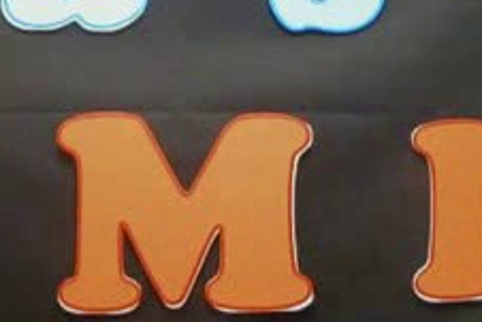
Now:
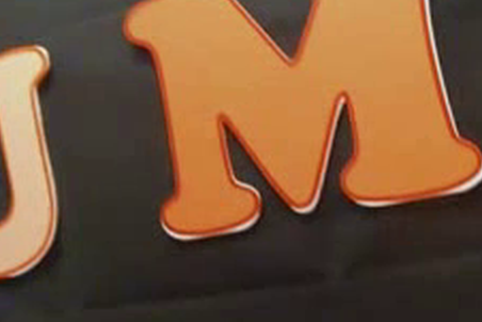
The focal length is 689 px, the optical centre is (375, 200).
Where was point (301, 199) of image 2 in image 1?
[173, 298]
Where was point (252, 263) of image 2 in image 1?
out of view
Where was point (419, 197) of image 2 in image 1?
[261, 310]
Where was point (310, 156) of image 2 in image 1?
[185, 267]
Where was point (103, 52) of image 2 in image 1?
[31, 146]
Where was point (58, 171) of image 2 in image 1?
out of view
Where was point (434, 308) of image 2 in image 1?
out of view
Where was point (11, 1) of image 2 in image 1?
out of view
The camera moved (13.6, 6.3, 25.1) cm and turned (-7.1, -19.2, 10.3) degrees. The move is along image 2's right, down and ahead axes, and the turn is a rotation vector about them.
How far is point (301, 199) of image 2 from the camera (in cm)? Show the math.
Match in image 1: (173, 298)
Lens distortion: too large to triangulate
Depth ~ 77.1 cm
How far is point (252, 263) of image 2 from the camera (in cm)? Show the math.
Match in image 1: out of view, so can't triangulate
Depth ~ 78.1 cm
